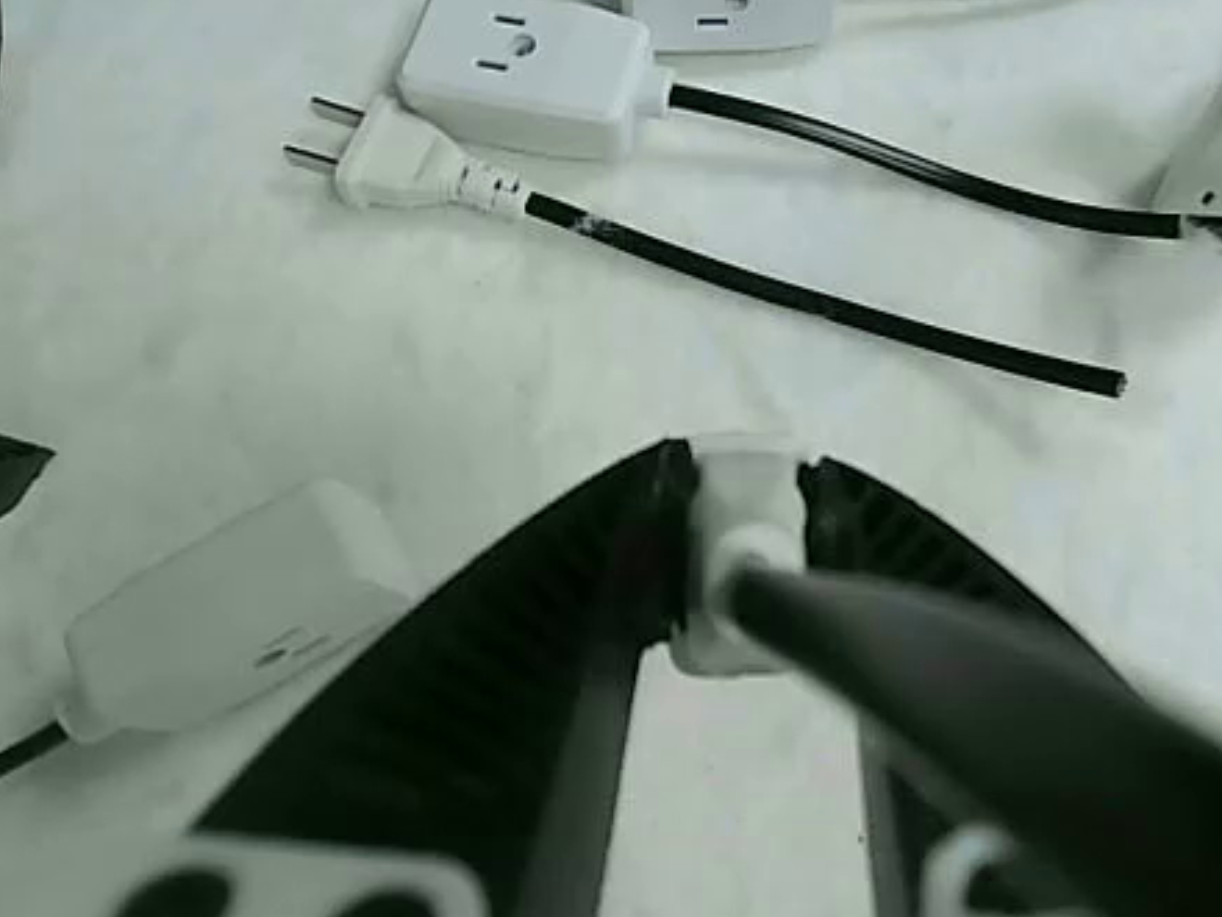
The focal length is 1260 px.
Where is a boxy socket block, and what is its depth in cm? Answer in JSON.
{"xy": [529, 65], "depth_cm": 26.5}
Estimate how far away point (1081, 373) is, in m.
0.248
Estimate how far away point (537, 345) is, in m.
0.261
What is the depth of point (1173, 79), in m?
0.300
